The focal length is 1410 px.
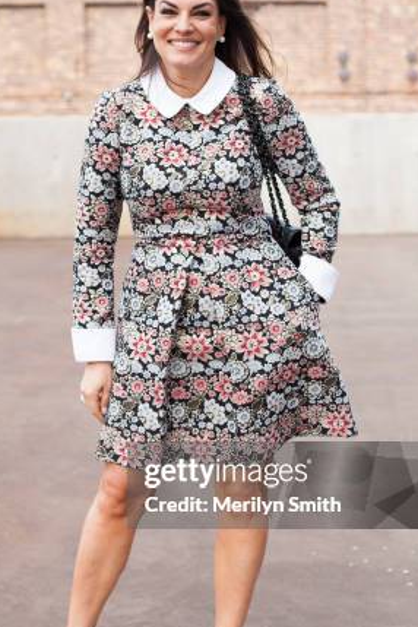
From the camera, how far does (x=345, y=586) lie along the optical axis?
457 centimetres

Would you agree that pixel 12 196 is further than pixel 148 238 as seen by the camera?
Yes

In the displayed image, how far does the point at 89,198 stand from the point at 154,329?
14.3 inches

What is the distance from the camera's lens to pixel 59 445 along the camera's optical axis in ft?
21.3

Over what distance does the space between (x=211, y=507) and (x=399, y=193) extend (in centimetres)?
1061

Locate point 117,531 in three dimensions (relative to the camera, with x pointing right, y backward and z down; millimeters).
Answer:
(-226, -3480, 538)

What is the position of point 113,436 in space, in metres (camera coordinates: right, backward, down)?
(-0.23, -3.40, 0.30)

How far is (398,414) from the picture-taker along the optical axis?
7.04 m

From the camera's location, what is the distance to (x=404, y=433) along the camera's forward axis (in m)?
6.64

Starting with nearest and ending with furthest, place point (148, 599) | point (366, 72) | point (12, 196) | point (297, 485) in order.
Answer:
1. point (148, 599)
2. point (297, 485)
3. point (12, 196)
4. point (366, 72)

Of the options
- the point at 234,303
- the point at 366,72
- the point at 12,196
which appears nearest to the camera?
the point at 234,303

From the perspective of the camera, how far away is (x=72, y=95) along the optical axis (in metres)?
27.9

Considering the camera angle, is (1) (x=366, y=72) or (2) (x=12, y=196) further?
(1) (x=366, y=72)

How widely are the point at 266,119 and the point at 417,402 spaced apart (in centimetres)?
407

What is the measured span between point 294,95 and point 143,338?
24808 millimetres

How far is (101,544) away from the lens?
3487 millimetres

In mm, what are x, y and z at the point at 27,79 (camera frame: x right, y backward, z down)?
(-3601, -27983, -4627)

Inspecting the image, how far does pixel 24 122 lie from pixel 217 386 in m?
12.3

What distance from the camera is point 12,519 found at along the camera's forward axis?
17.5ft

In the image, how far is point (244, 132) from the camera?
3.42 metres

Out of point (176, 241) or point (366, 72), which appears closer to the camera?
point (176, 241)

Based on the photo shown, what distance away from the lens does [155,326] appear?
11.0 ft

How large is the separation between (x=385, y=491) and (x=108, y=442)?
7.94 feet
